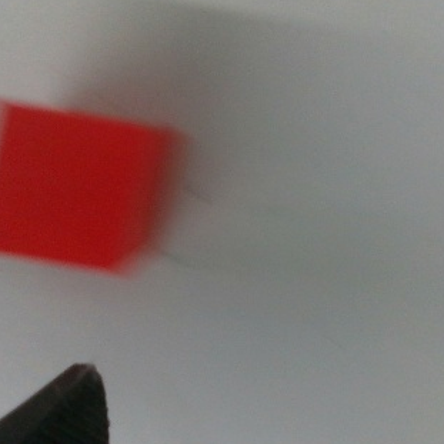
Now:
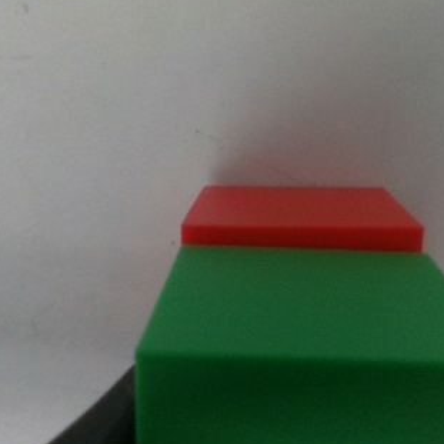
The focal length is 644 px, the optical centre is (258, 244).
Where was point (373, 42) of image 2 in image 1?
[158, 16]
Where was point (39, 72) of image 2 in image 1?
out of view
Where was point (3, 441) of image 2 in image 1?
out of view
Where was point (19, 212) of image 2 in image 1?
out of view
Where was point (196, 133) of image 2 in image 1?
[32, 66]
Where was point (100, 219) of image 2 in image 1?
out of view
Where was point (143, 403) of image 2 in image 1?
on the gripper
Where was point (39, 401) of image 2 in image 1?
out of view
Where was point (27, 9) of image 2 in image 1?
out of view
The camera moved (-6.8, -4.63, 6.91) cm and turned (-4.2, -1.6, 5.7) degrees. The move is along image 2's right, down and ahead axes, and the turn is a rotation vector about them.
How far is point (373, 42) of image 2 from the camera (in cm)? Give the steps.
Same point in image 1: (158, 16)
Lens distortion: small
Without the rotation = (158, 16) rotated by (4.2, 1.6, -5.7) degrees = (149, -27)
Disparity in x = 149 - 373 = -224 px
Pixels from centre = 149 - 258 = -109 px
Depth = (focal length · move right - pixels from centre · move ahead) / disparity = (644 · (-6.8) - (-109) · 6.91) / (-224) = (-4379.2 - (-753.19)) / (-224) = -3626.01 / (-224) = 16.2 cm
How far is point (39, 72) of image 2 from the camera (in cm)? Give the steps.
Same point in image 1: out of view, so can't triangulate
Depth by eye ≈ 16.7 cm
